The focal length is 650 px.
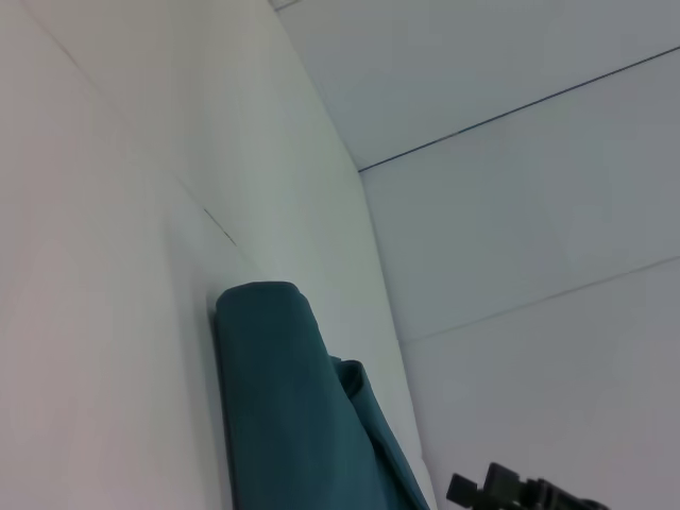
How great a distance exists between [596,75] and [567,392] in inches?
22.54

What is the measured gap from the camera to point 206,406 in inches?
14.03

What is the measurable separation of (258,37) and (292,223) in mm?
275

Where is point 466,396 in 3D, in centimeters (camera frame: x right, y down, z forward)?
(19.6, 20.1, 94.7)

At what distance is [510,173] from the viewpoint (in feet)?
3.63

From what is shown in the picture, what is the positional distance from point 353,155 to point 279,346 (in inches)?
33.95

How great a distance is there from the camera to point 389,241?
114.0cm

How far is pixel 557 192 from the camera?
105.2 centimetres

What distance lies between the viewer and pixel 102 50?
0.39 meters

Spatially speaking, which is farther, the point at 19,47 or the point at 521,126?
the point at 521,126

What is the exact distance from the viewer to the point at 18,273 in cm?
25.2

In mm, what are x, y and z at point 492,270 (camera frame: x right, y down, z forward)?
(253, 18, 1029)

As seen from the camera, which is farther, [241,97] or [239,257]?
[241,97]

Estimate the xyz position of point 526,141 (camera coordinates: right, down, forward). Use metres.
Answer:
(0.335, -0.203, 1.126)

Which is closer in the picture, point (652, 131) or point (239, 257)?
point (239, 257)

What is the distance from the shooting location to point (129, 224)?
344mm

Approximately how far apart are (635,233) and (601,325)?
158 millimetres

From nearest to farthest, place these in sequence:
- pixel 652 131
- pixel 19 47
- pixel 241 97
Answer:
pixel 19 47 → pixel 241 97 → pixel 652 131

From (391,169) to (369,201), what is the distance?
75mm

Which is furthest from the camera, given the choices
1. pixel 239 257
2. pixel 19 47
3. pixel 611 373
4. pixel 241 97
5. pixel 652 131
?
pixel 652 131

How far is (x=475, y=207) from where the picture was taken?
3.606ft

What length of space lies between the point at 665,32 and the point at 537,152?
286 millimetres

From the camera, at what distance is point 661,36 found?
1091 millimetres
